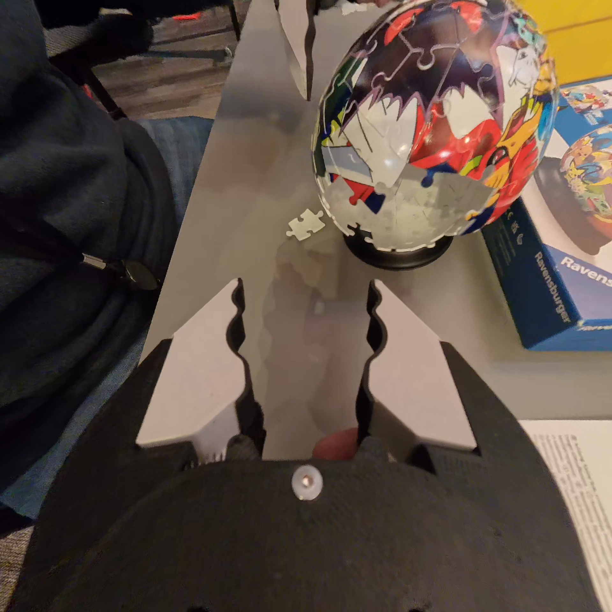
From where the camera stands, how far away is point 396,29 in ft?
0.360

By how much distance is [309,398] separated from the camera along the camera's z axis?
0.575ft

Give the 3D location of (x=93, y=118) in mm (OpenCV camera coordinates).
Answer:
(-188, -166, 227)

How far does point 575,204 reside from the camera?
0.151 metres

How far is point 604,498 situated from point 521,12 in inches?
8.96

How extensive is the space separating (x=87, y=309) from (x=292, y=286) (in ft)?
0.530

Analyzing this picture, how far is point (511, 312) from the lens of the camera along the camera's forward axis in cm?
17.7

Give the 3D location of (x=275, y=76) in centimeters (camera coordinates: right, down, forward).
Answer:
(-4.4, -33.0, 37.0)

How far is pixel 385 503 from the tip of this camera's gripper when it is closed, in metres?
0.118

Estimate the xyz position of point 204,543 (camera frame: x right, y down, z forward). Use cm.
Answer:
(-1.7, 3.9, 4.2)

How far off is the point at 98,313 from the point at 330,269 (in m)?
0.195

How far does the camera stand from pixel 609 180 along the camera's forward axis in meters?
0.154

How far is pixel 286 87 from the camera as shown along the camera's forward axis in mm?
353

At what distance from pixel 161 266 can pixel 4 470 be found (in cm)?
19.4

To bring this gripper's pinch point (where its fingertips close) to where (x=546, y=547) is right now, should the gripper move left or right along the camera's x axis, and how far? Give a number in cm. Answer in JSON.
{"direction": "right", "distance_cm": 4.2}

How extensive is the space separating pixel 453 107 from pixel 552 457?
184mm

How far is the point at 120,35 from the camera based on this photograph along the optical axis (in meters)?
0.320

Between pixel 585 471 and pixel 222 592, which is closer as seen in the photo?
pixel 222 592

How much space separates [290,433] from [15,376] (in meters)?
0.189

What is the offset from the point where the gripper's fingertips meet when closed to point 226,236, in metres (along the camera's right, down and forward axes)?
(-0.078, -0.053, 0.099)

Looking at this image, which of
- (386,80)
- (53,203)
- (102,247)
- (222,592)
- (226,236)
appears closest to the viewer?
(222,592)

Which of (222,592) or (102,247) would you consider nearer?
(222,592)

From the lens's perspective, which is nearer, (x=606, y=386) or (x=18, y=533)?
(x=606, y=386)

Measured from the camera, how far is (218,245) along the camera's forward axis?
0.248 meters

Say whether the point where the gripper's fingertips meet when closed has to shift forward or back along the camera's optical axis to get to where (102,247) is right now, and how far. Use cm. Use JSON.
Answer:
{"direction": "forward", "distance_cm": 5.6}

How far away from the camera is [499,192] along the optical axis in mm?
122

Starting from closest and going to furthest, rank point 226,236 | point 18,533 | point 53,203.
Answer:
1. point 53,203
2. point 226,236
3. point 18,533
